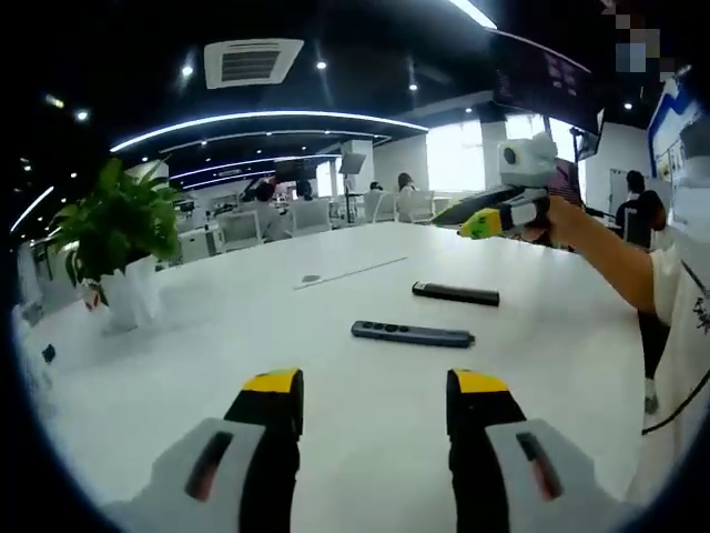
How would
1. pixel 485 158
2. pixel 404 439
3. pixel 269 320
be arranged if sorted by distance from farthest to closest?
pixel 485 158, pixel 269 320, pixel 404 439

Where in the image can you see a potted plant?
[110, 239]

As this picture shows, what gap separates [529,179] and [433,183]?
5601 mm

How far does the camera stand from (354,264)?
0.59 meters

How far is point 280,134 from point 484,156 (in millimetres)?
4825

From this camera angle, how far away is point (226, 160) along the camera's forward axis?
16.530 feet

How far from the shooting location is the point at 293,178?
117.42 inches

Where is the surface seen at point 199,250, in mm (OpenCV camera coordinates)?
(-2199, -249, 2404)

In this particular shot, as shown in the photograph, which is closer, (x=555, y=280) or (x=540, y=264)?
(x=555, y=280)

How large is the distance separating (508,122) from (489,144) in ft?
2.27

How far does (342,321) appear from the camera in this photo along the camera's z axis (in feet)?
1.09

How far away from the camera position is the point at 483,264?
51.7 centimetres

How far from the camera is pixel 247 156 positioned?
542.6cm

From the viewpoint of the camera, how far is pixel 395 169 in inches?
240.04

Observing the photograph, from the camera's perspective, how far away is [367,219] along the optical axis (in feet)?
10.16

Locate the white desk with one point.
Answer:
(222,344)

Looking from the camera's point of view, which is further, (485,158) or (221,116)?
(485,158)

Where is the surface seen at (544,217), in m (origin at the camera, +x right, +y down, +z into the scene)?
(0.227, -0.069, 0.238)

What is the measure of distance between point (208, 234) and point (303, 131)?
3.75 m
